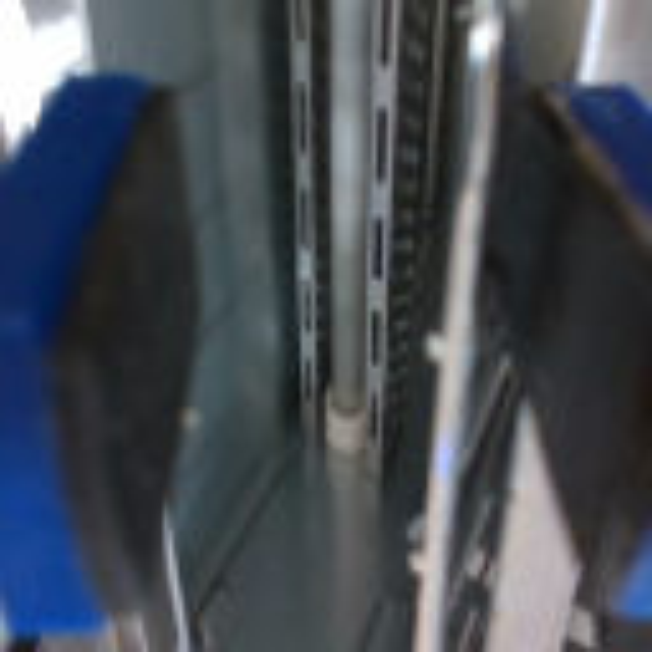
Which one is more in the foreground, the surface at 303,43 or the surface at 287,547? surface at 303,43
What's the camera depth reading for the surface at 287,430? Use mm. 214
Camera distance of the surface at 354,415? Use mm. 207
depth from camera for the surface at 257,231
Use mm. 181
